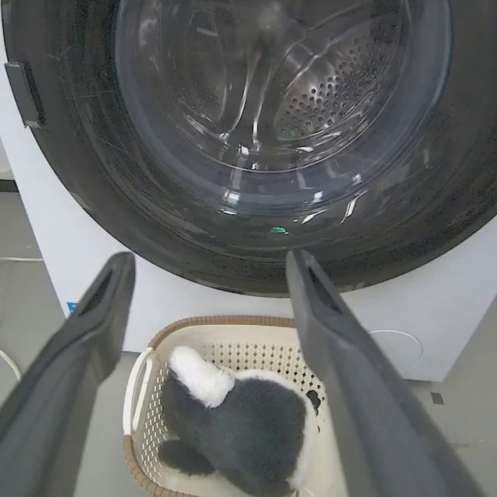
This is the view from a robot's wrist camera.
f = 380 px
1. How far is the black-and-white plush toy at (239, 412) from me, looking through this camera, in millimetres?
462 mm
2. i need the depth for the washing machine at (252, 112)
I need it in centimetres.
41.4 cm
